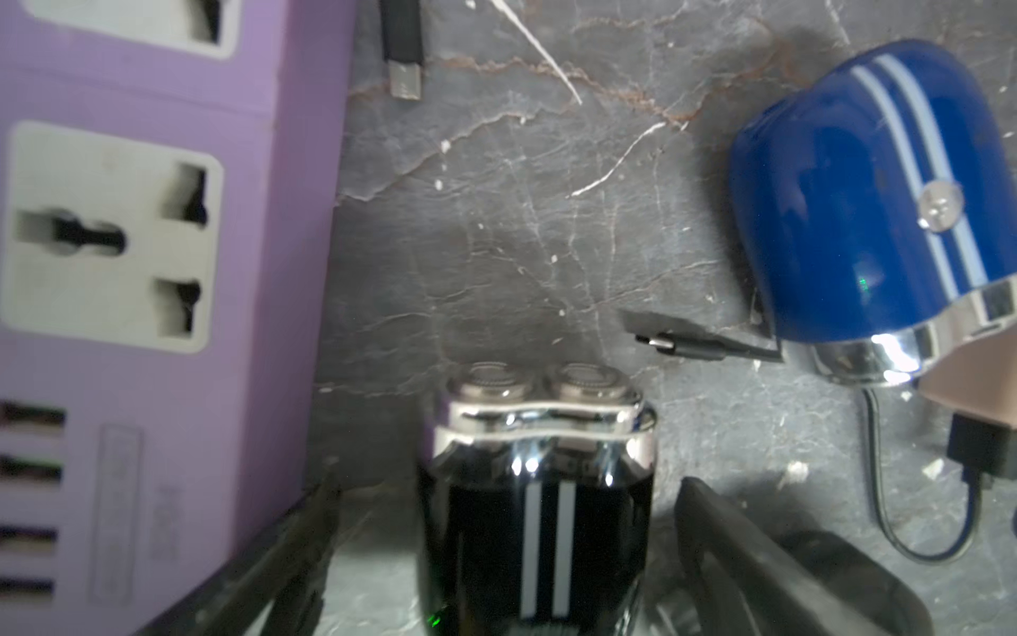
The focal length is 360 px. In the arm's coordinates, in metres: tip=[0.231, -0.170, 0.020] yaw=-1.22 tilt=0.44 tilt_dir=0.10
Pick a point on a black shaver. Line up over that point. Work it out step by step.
Black shaver: pixel (533, 512)
Where the gripper would land: (506, 504)
Offset right in the image ≈ 0.003 m
Offset up in the image ≈ 0.013 m (as if seen from straight overhead; perspective puts the point's pixel below the landing spot)
Image right, in the arm's axes = (cos(yaw), sin(yaw)) = (cos(-1.22), sin(-1.22)) = (0.344, -0.939)
Image up, in the arm's axes = (-sin(yaw), cos(yaw)) = (0.939, 0.344)
Move = offset right * image right + offset up * image up = 0.003 * (0.344, -0.939) + 0.013 * (0.939, 0.344) = (0.013, 0.002) m
Goal = tip + move = (0.231, -0.170) + (0.013, 0.002) = (0.244, -0.168) m
Length of the move = sqrt(0.013^2 + 0.002^2) = 0.013 m
Already lined up (within 0.02 m)? 0.013 < 0.02, so yes
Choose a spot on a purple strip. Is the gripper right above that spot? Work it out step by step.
Purple strip: pixel (165, 276)
Where the gripper would land: (506, 504)
Offset right in the image ≈ -0.064 m
Offset up in the image ≈ 0.056 m
Image right, in the arm's axes = (cos(yaw), sin(yaw)) = (cos(-1.22), sin(-1.22)) = (0.344, -0.939)
Image up, in the arm's axes = (-sin(yaw), cos(yaw)) = (0.939, 0.344)
Move = offset right * image right + offset up * image up = -0.064 * (0.344, -0.939) + 0.056 * (0.939, 0.344) = (0.031, 0.079) m
Goal = tip + move = (0.231, -0.170) + (0.031, 0.079) = (0.262, -0.091) m
Length of the move = sqrt(0.031^2 + 0.079^2) = 0.085 m
Lined up (within 0.02 m)? 0.085 >= 0.02, so no
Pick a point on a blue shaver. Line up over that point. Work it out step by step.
Blue shaver: pixel (870, 210)
Where the gripper would land: (506, 504)
Offset right in the image ≈ 0.076 m
Offset up in the image ≈ 0.070 m
Image right, in the arm's axes = (cos(yaw), sin(yaw)) = (cos(-1.22), sin(-1.22)) = (0.344, -0.939)
Image up, in the arm's axes = (-sin(yaw), cos(yaw)) = (0.939, 0.344)
Move = offset right * image right + offset up * image up = 0.076 * (0.344, -0.939) + 0.070 * (0.939, 0.344) = (0.092, -0.047) m
Goal = tip + move = (0.231, -0.170) + (0.092, -0.047) = (0.323, -0.217) m
Length of the move = sqrt(0.092^2 + (-0.047)^2) = 0.103 m
Already lined up (within 0.02 m)? 0.103 >= 0.02, so no
